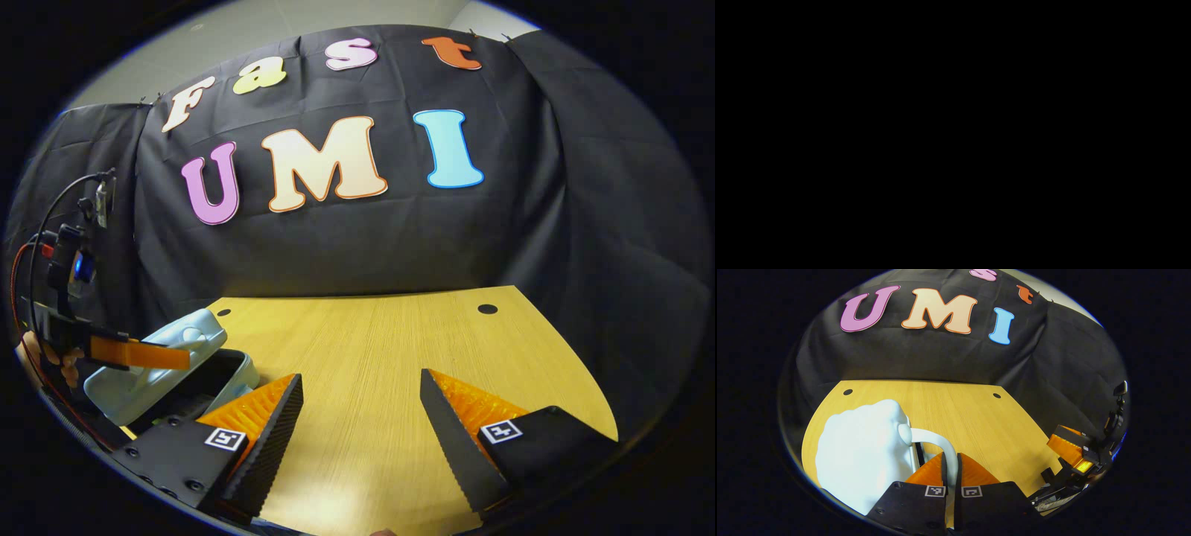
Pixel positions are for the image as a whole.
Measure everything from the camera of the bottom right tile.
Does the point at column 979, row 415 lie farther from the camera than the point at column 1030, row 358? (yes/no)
No
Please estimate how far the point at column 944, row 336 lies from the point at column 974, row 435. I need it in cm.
Roughly 51.4 centimeters
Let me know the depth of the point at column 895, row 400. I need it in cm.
Roughly 46.2 centimeters
